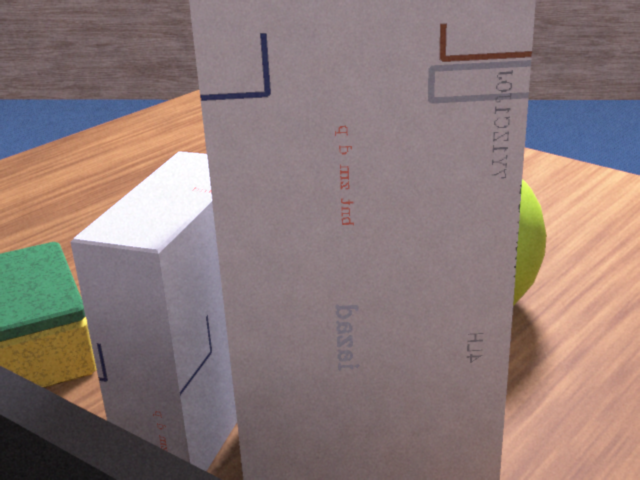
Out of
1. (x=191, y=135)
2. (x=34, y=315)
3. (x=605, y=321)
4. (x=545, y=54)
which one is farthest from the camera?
(x=545, y=54)

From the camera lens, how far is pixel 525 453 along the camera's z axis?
28.0 centimetres

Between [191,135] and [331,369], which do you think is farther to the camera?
[191,135]

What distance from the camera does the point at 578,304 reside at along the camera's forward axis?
0.36 metres

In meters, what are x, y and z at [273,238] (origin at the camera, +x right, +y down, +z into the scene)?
(-0.011, 0.000, 0.200)

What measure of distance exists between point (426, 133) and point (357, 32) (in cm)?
2.8

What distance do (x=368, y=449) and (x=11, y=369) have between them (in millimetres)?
149

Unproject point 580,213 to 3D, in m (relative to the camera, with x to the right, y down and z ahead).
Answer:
(0.131, -0.013, 0.430)

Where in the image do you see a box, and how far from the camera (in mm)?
[160, 312], 240 mm

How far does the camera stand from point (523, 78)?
7.25 inches

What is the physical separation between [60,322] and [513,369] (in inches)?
6.62

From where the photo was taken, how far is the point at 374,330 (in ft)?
0.70

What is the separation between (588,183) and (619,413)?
193 mm

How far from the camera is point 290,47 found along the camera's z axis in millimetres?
179

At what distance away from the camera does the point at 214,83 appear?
182mm

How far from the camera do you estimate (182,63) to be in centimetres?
267.6

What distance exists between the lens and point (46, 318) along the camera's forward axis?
0.31 m

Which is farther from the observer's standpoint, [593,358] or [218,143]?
[593,358]
